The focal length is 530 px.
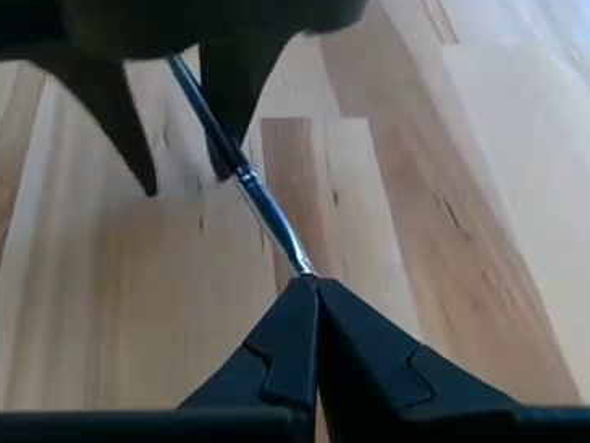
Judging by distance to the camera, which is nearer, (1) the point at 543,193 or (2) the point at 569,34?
(1) the point at 543,193

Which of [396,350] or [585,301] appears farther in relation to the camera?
[585,301]

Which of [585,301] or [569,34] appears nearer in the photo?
[585,301]

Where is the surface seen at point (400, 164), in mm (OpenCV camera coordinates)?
(41, -22, 205)

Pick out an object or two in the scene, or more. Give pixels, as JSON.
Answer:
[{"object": "silver ferrule", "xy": [270, 217]}]

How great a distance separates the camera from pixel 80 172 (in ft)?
0.61

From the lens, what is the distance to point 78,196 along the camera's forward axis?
18.0 centimetres

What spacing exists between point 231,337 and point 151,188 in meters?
0.06

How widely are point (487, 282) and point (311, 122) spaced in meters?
0.09

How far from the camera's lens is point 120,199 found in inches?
7.14

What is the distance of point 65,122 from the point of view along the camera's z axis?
0.20 meters

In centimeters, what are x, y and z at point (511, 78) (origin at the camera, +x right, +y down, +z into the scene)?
(9.9, -6.6, 24.3)

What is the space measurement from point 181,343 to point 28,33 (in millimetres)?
92

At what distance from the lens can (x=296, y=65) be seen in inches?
9.19

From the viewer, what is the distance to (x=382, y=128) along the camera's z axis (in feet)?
0.71

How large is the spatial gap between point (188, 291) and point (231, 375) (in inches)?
4.05

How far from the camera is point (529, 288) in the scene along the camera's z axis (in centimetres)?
17.9

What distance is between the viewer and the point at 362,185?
0.20 m
